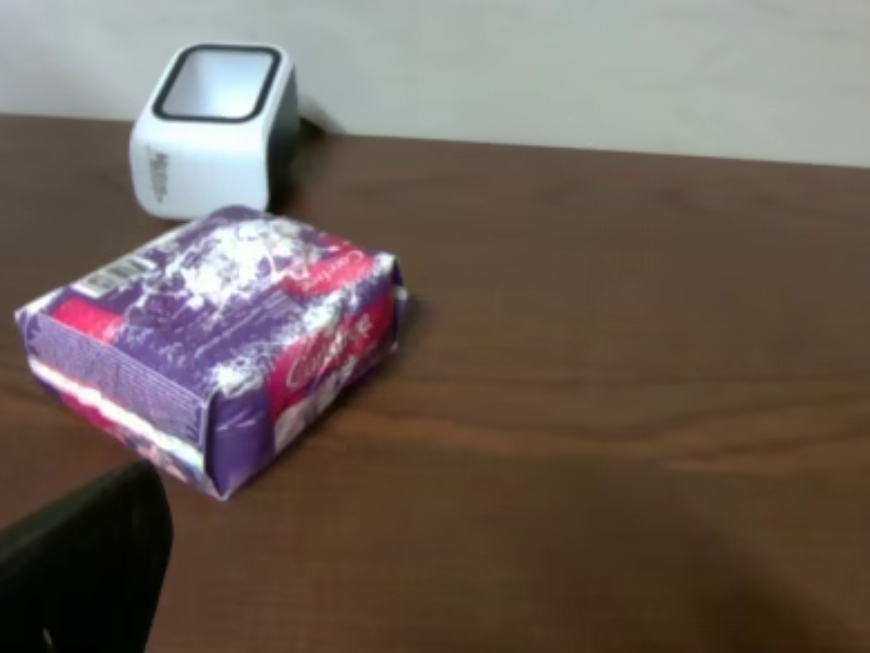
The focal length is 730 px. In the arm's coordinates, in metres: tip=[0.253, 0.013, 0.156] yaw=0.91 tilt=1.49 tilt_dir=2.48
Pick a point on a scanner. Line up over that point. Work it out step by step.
Scanner: pixel (215, 126)
Going straight down, the gripper lands: below the image
Offset right in the image ≈ -0.191 m
Offset up in the image ≈ 0.372 m
Image right, in the arm's axes = (cos(yaw), sin(yaw)) = (cos(0.91), sin(0.91)) = (0.614, 0.790)
Image up, in the arm's axes = (-sin(yaw), cos(yaw)) = (-0.790, 0.614)
Move = offset right × image right + offset up × image up = -0.191 × (0.614, 0.790) + 0.372 × (-0.790, 0.614) = (-0.411, 0.078) m
New position = tip + move = (0.253, 0.013) + (-0.411, 0.078) = (-0.158, 0.091) m
Distance to move = √((-0.411)² + 0.078²) = 0.418 m
Lined up before the move (within 0.02 m)? 0.418 ≥ 0.02, so no
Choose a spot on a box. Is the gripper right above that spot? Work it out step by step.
Box: pixel (215, 361)
Going straight down, the gripper lands: below the image
Offset right in the image ≈ -0.113 m
Offset up in the image ≈ 0.155 m
Image right, in the arm's axes = (cos(yaw), sin(yaw)) = (cos(0.91), sin(0.91)) = (0.614, 0.790)
Image up, in the arm's axes = (-sin(yaw), cos(yaw)) = (-0.790, 0.614)
Move = offset right × image right + offset up × image up = -0.113 × (0.614, 0.790) + 0.155 × (-0.790, 0.614) = (-0.192, 0.006) m
New position = tip + move = (0.253, 0.013) + (-0.192, 0.006) = (0.061, 0.019) m
Distance to move = √((-0.192)² + 0.006²) = 0.192 m
Lined up (within 0.02 m)? 0.192 ≥ 0.02, so no
